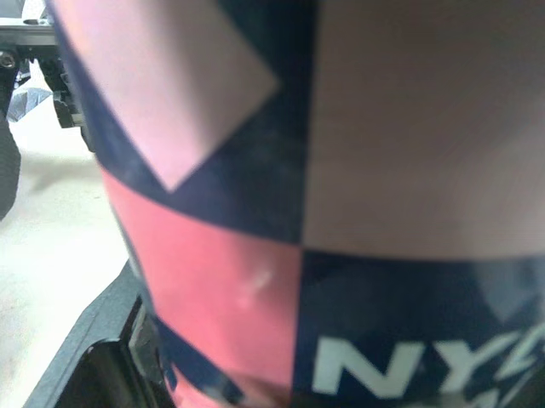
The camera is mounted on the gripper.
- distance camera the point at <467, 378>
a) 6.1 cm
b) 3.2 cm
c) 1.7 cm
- a) 6.1 cm
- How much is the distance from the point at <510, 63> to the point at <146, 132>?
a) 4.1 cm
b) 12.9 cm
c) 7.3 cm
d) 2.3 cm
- a) 4.1 cm
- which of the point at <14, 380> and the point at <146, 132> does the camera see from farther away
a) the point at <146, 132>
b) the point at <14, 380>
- b) the point at <14, 380>
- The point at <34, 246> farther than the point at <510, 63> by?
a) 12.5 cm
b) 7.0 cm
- a) 12.5 cm
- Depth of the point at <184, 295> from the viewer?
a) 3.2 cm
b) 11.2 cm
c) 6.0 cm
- c) 6.0 cm
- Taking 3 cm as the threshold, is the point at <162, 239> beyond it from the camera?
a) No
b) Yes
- b) Yes
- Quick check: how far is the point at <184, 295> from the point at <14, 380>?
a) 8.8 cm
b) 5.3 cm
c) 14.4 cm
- a) 8.8 cm
